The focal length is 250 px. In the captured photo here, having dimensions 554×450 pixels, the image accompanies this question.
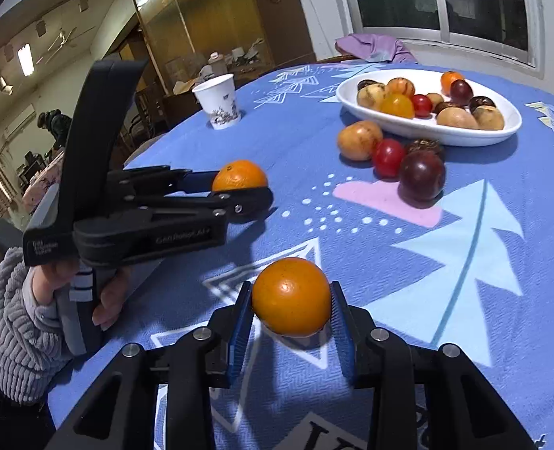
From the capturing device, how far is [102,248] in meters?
0.093

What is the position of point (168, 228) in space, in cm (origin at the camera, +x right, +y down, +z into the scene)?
(-5.3, 0.1, 11.1)

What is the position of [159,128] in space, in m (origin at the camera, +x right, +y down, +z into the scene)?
(-1.008, -0.811, 1.786)

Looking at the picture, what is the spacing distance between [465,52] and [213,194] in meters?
1.438

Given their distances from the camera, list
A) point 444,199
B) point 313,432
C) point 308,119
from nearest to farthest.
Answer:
1. point 313,432
2. point 444,199
3. point 308,119

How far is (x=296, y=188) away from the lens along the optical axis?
0.727 ft

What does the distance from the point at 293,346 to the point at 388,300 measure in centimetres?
6.1

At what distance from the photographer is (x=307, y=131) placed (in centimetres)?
29.5

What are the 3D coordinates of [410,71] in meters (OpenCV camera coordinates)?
(0.226, -0.267, 0.314)

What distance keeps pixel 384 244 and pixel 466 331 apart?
8.1 cm

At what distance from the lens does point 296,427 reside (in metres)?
0.091

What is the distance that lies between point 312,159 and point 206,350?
21.6 cm

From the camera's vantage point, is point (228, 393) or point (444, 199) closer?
point (228, 393)

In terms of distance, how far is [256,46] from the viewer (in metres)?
1.149

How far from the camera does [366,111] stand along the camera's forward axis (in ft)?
0.703

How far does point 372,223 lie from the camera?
0.554 feet

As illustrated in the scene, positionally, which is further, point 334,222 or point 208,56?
point 208,56

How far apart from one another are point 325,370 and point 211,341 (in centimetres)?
7.1

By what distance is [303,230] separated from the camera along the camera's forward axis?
0.184 m

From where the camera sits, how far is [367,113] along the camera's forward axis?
21.5 centimetres

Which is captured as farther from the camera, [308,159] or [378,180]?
[308,159]

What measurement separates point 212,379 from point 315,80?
0.558m

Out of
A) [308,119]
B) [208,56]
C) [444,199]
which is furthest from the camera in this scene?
[208,56]
